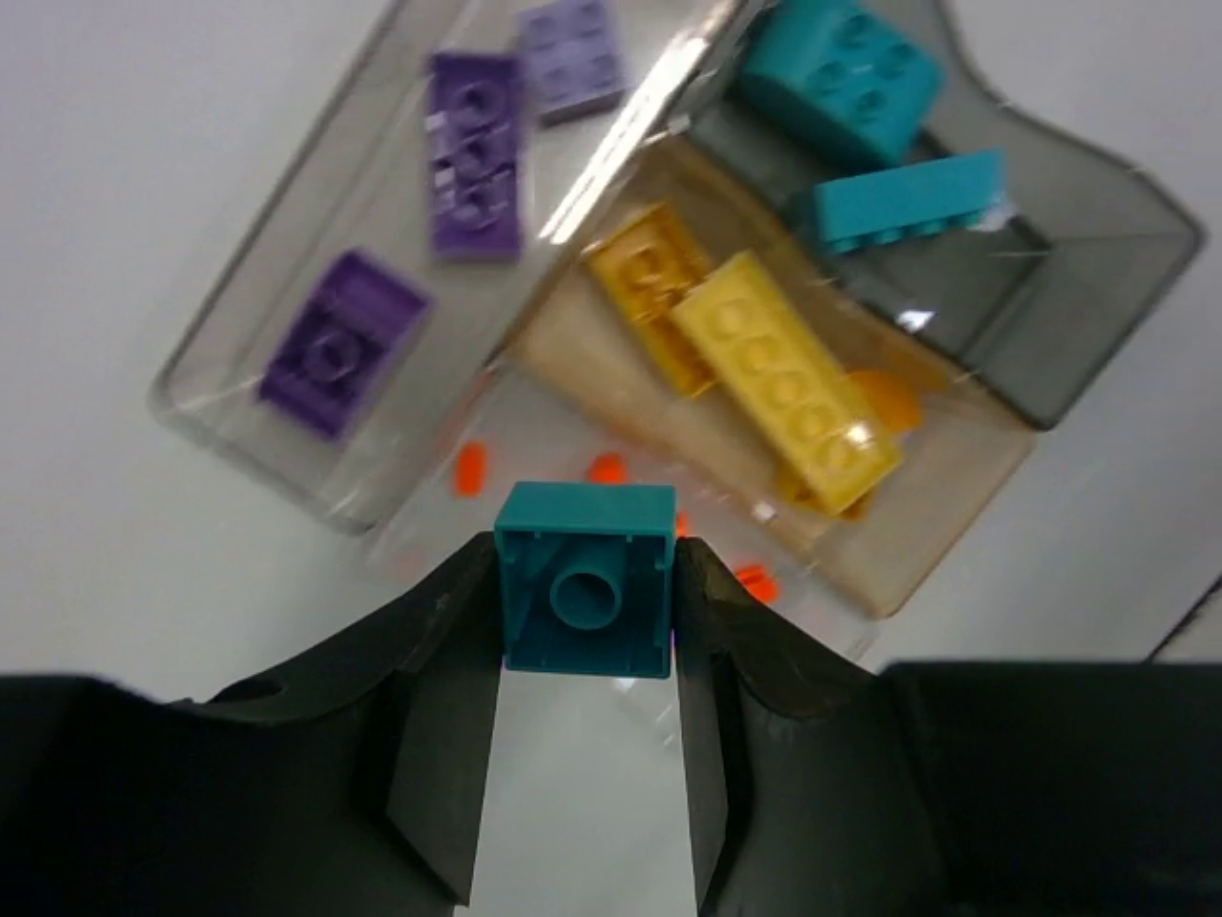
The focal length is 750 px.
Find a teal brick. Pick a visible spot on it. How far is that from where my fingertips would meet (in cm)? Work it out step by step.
Where the fingertips would meet: at (586, 551), depth ≈ 14.9 cm
Teal brick: at (585, 610), depth ≈ 14.0 cm
Ahead = object depth - fingertip depth = 14.0 - 14.9 = -0.9 cm
Right of the fingertips ≈ 0.0 cm
Down from the fingertips ≈ 1.0 cm
Straight-line distance = √(ahead² + right² + down²) = √((-0.9)² + 0.0² + 1.0²) = 1.3 cm
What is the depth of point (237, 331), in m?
0.275
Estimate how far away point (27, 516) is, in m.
0.285
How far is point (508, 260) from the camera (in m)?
0.275
